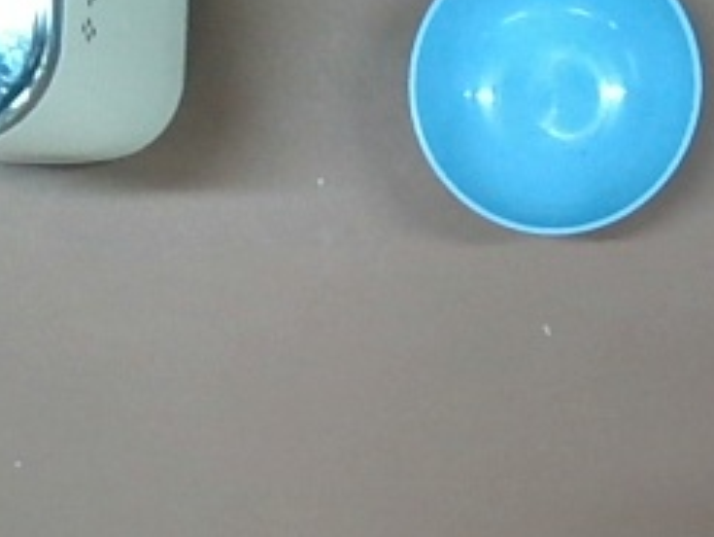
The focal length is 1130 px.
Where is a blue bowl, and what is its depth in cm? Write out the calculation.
Pixel: (558, 80)
Endpoints: (412, 84), (700, 84)
Size in pixels = 700 - 412 = 288 px
Actual size ≈ 13.6 cm
Depth = focal length · actual size / size in pixels = 1130 · 13.6 / 288 = 53.4 cm
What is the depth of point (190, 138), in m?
0.582
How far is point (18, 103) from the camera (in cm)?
41.3
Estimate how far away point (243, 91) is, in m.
0.577
